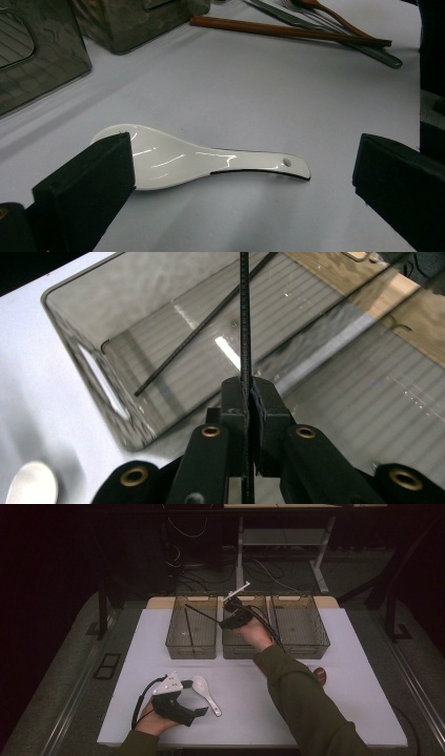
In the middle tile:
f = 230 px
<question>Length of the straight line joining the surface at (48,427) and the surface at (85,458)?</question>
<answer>5.2 centimetres</answer>
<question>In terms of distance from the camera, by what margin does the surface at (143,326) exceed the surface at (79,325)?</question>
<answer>3.9 centimetres</answer>
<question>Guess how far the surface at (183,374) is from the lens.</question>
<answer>22.4 centimetres</answer>
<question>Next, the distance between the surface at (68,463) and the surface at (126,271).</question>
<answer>18.0 centimetres</answer>
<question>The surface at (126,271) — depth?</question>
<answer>20.7 centimetres</answer>
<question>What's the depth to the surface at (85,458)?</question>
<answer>19.9 centimetres</answer>
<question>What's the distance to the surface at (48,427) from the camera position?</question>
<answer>21.4 centimetres</answer>
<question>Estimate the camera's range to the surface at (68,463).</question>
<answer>19.9 centimetres</answer>
